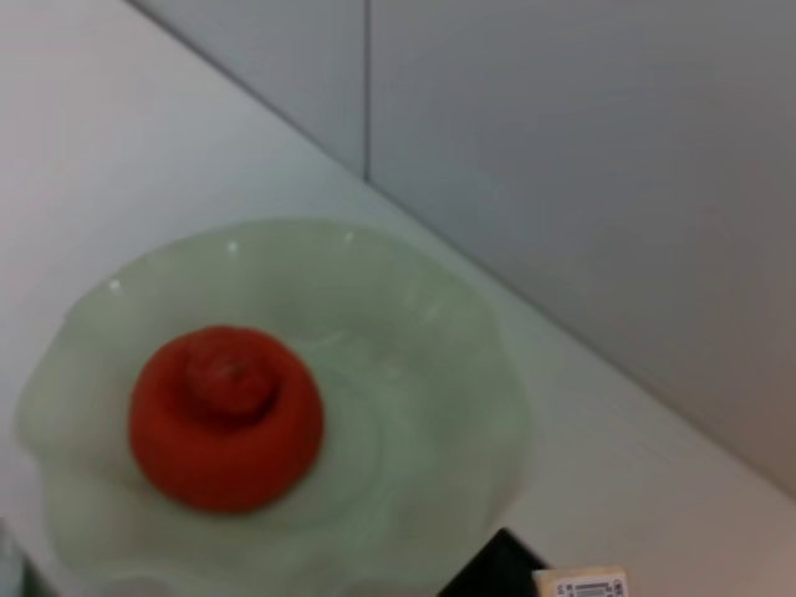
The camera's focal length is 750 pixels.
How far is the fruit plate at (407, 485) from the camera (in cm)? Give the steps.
Physical size ≈ 23.9 cm
Edge pixels: (18, 407), (527, 407)
Apparent size = 527 - 18 = 509 px
Depth = focal length · physical size / apparent size = 750 · 23.9 / 509 = 35.2 cm
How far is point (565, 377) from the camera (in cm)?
41.1
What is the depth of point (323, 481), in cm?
35.9
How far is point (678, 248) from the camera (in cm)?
33.3
